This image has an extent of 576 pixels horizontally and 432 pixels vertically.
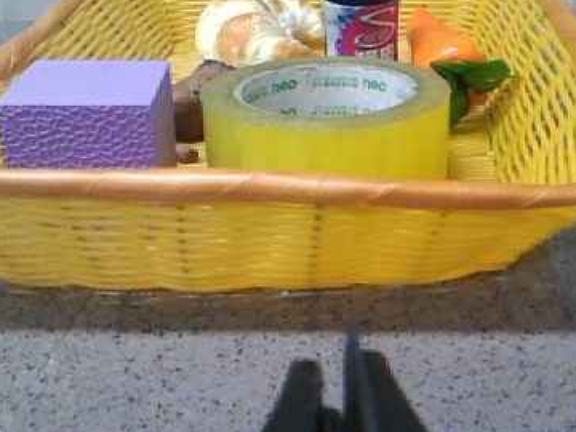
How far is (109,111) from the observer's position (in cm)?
31.2

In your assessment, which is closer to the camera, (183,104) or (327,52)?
(183,104)

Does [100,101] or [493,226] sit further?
[100,101]

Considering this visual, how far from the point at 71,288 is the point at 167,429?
99 mm

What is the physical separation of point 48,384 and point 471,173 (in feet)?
0.717

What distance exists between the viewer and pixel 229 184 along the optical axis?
9.80 inches

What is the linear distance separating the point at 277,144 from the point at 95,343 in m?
0.100

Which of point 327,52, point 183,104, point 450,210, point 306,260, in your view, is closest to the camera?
point 450,210

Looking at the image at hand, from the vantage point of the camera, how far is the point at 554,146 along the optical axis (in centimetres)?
31.8

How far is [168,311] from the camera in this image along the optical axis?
0.303 metres

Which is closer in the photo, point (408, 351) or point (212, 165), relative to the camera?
point (408, 351)

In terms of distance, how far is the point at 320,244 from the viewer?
275 mm

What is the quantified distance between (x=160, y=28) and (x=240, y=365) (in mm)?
369

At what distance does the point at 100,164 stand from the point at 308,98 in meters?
0.116

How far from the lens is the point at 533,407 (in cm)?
24.0

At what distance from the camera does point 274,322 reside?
0.956 feet

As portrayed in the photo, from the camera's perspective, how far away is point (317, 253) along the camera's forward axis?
0.281 metres

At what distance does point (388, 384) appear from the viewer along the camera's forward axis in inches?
4.00

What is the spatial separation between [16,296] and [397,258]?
152mm

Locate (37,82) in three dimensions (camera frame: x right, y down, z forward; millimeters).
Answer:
(-104, -56, 333)

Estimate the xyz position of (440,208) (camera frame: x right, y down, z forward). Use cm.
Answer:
(4.8, -0.2, 24.7)

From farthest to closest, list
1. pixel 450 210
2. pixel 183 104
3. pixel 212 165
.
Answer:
pixel 183 104
pixel 212 165
pixel 450 210

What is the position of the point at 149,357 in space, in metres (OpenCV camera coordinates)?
(-0.048, 0.049, 0.277)
